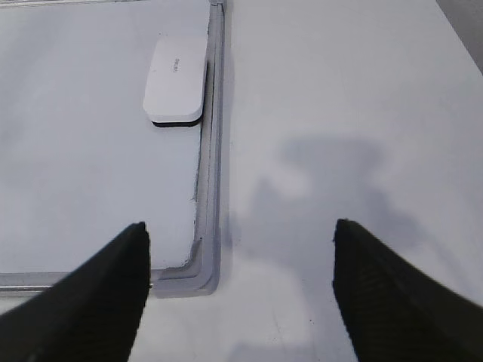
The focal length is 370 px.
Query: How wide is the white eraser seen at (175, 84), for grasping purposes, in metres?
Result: Looks like 0.062 m.
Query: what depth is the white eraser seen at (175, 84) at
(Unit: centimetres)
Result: Roughly 39.8 cm from the viewpoint.
